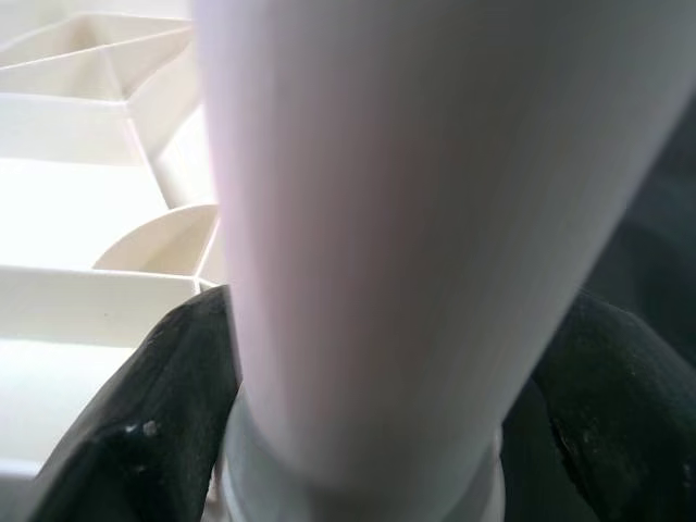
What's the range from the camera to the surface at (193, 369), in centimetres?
6.4 centimetres
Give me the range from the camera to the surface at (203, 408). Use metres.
0.065 metres
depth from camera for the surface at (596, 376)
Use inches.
2.6 inches
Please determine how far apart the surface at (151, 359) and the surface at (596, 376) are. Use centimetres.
6.6 centimetres
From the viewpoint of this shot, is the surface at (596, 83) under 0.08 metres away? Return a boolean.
true
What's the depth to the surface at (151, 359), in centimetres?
6.3 centimetres
